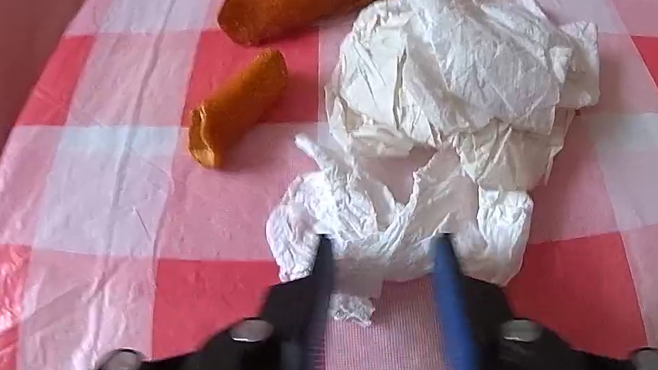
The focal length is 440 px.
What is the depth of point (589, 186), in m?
0.158
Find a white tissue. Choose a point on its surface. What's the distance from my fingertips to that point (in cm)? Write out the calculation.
Where the fingertips would meet: pixel (378, 252), depth ≈ 13.1 cm
White tissue: pixel (470, 75), depth ≈ 13.2 cm
Ahead = object depth - fingertip depth = 13.2 - 13.1 = 0.1 cm
Right of the fingertips ≈ 2.8 cm
Down from the fingertips ≈ -5.4 cm
Distance = sqrt(ahead^2 + right^2 + down^2) = sqrt(0.1^2 + 2.8^2 + (-5.4)^2) = 6.1 cm
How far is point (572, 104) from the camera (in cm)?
14.7
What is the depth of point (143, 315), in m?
0.119
